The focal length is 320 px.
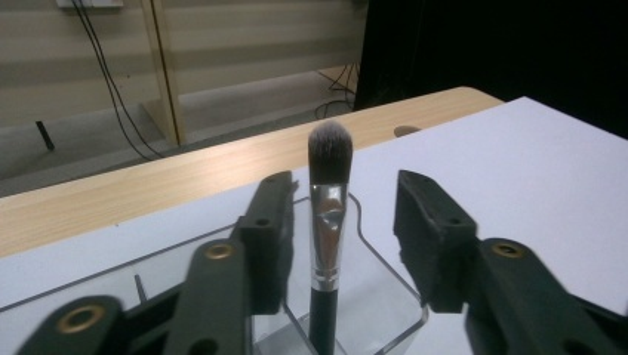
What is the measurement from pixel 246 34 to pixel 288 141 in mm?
1128

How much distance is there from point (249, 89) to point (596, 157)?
5.795ft

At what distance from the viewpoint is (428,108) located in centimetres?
50.4

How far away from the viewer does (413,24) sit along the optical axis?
1.296 meters

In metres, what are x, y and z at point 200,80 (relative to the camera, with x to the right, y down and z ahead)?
(-0.474, -0.404, 1.335)

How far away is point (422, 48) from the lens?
1327mm

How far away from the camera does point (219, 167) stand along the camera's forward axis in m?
0.338

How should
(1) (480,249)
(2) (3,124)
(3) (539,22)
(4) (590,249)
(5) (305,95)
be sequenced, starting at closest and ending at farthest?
1. (1) (480,249)
2. (4) (590,249)
3. (3) (539,22)
4. (2) (3,124)
5. (5) (305,95)

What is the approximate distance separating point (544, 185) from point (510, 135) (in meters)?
0.104

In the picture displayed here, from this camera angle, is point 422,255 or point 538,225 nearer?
point 422,255

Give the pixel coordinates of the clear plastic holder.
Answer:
[385,296]

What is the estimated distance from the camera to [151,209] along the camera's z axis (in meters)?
0.283

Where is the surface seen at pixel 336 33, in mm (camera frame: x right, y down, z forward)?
(113, -728, 1615)

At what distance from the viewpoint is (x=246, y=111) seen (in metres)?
1.722

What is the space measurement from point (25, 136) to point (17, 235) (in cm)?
155.7

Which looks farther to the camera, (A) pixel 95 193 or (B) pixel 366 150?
(B) pixel 366 150

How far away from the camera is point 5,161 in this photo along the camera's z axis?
126.1 cm

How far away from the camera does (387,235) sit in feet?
0.848
